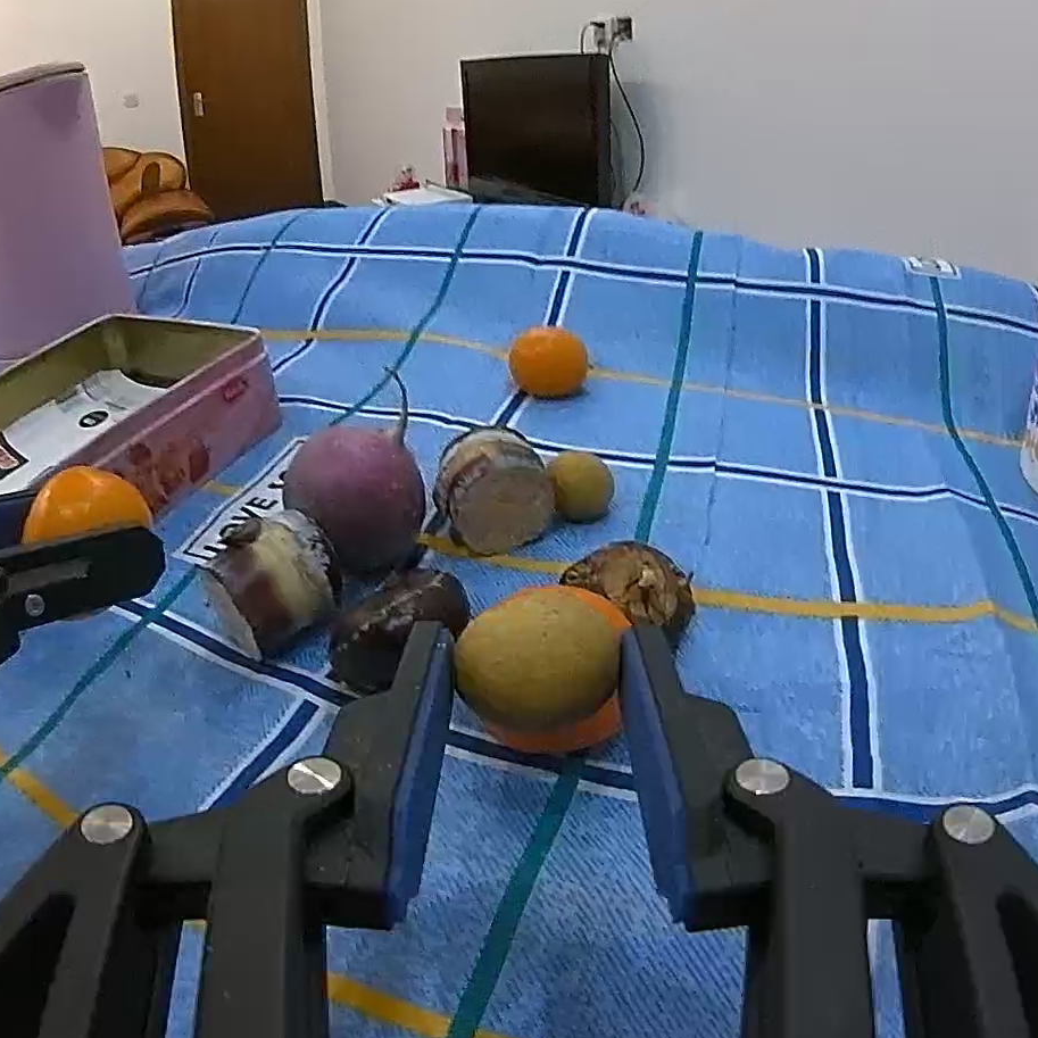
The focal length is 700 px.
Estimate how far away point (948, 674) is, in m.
0.180
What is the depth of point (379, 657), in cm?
17.9
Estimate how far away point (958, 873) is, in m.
0.052
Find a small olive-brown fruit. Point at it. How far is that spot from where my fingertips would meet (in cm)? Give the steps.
Where the fingertips would meet: at (534, 655), depth ≈ 12.9 cm
Small olive-brown fruit: at (536, 664), depth ≈ 10.9 cm
Forward = object depth - fingertip depth = 10.9 - 12.9 = -2.0 cm
Right of the fingertips ≈ 0.0 cm
Down from the fingertips ≈ -0.4 cm
Distance = sqrt(forward^2 + right^2 + down^2) = sqrt((-2.0)^2 + 0.0^2 + (-0.4)^2) = 2.0 cm
